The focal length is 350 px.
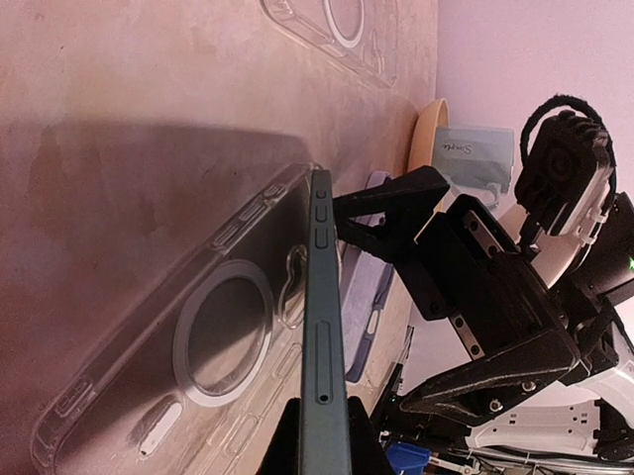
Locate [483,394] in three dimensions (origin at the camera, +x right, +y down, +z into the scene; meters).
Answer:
(0.080, 0.075, 0.144)

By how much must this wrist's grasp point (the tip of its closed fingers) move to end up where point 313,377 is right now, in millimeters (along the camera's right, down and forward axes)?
(-2, -18, -17)

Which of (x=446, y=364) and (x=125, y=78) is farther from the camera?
(x=446, y=364)

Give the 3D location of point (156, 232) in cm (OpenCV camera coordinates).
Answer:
(-4.3, -0.2, 8.7)

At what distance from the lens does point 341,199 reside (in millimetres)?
173

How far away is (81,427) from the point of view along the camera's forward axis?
68 millimetres

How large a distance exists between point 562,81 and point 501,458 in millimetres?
811

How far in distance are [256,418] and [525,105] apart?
0.603m

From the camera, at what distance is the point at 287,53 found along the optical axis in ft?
0.414

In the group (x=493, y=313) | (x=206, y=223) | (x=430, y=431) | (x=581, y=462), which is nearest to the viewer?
(x=206, y=223)

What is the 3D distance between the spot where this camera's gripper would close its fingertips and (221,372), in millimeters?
48

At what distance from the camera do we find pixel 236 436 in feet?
0.458

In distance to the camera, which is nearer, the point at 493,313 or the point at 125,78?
the point at 125,78

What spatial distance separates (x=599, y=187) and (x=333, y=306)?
12.8 centimetres

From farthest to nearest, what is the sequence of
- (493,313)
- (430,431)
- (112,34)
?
(430,431) > (493,313) > (112,34)

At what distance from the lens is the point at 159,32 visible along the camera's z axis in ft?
0.238

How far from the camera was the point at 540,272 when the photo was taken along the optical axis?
16.5cm

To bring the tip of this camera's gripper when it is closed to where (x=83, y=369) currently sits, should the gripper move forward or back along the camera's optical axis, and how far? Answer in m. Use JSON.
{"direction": "back", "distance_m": 0.025}

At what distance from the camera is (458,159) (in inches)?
14.80

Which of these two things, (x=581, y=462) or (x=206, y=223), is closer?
(x=206, y=223)

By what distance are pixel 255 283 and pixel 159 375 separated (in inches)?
2.12

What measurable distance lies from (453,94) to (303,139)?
508mm

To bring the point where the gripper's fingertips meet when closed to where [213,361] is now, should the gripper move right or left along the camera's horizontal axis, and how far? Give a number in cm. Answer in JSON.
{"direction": "left", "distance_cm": 3.9}

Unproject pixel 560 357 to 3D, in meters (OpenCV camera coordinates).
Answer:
(0.105, 0.052, 0.120)

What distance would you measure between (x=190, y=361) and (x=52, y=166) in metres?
0.076

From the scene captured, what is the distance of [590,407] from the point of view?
340mm

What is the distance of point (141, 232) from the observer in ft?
0.271
